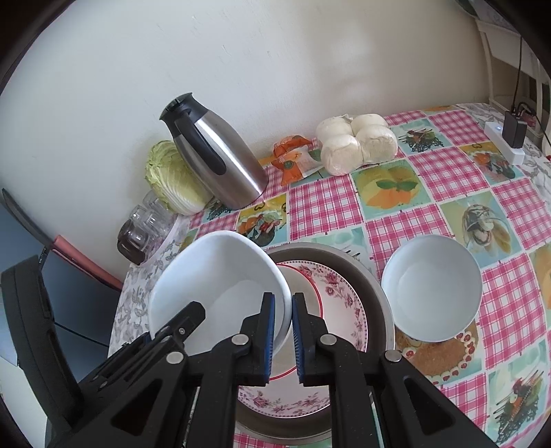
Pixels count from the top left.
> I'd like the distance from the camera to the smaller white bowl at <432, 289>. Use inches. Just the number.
7.3
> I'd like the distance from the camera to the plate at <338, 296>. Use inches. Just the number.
8.7
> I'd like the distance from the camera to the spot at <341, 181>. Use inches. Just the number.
14.4
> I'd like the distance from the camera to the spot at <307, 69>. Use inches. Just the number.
14.6
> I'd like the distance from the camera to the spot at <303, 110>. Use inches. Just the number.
18.2
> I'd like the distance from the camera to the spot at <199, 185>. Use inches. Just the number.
18.9
